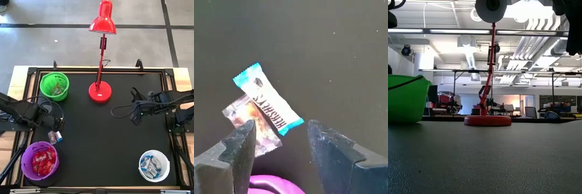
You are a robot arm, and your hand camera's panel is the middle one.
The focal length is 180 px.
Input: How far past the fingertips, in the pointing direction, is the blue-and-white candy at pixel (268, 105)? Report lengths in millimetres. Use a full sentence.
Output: The remaining forward travel before the fingers are even with the blue-and-white candy at pixel (268, 105) is 95 mm.
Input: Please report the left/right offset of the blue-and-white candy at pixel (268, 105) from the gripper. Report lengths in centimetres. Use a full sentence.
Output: The arm's lateral step to align the jaws with the blue-and-white candy at pixel (268, 105) is 1.0 cm to the left.
